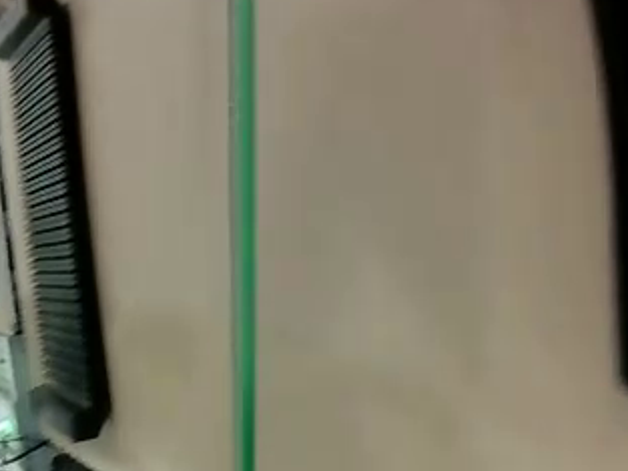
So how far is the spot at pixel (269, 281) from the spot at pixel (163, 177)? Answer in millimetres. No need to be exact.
~161 mm
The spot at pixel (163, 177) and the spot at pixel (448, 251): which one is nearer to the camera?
the spot at pixel (448, 251)
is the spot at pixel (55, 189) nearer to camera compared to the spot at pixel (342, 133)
no
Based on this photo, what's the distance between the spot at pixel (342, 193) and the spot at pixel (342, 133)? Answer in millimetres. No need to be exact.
~34 mm
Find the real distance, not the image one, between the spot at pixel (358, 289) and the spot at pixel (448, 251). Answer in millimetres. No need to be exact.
~73 mm
